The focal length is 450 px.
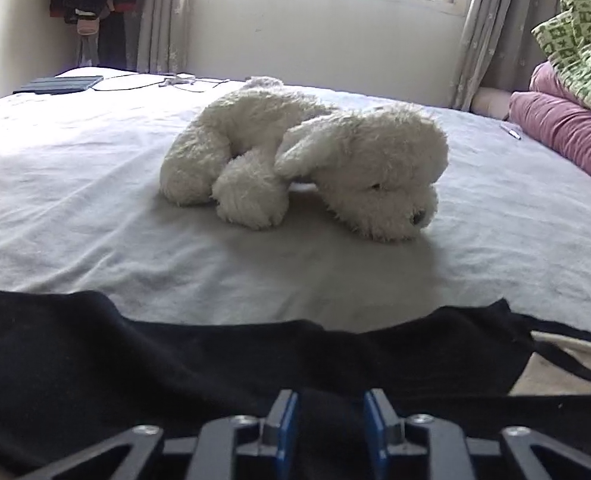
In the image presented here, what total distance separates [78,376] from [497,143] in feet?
3.19

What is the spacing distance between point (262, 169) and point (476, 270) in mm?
203

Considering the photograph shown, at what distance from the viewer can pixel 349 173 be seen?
0.37m

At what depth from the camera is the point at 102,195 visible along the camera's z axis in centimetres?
41.3

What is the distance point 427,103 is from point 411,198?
6.684 ft

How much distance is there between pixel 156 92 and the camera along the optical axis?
1.05m

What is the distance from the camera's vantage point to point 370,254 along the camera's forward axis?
35.8 cm

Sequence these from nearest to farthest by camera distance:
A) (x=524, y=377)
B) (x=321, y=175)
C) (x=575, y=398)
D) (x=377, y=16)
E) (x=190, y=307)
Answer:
(x=575, y=398) < (x=524, y=377) < (x=190, y=307) < (x=321, y=175) < (x=377, y=16)

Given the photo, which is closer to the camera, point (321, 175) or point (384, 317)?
point (384, 317)

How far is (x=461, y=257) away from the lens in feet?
1.23

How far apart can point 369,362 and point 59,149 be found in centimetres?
55.8

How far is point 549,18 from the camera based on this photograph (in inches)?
73.62

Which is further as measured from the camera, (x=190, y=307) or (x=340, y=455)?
(x=190, y=307)

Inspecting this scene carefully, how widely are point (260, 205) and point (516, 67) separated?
2207mm

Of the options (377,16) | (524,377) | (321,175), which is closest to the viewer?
(524,377)

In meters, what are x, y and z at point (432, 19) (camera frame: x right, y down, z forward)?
(0.693, -1.187, 2.074)

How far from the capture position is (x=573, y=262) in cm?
40.2

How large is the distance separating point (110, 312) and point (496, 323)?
23.5 cm

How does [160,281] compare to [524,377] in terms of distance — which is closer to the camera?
[524,377]

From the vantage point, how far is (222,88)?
1.12 m

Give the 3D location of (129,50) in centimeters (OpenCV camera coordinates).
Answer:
(-90.6, -104.8, 215.2)

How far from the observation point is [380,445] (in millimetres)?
97

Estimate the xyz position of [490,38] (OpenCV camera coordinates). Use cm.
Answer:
(94.1, -104.0, 192.1)
